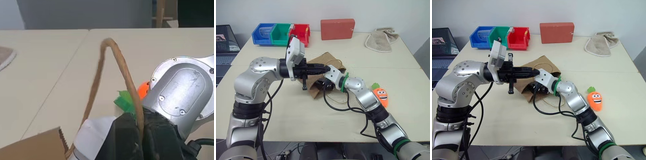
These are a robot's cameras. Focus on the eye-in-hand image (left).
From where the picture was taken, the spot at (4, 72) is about 554 mm away.
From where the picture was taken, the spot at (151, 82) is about 202 mm away.
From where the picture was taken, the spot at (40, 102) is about 447 mm away.
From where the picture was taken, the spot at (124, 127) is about 73 mm away.
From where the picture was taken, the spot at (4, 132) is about 394 mm away.
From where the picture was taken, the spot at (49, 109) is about 427 mm away.
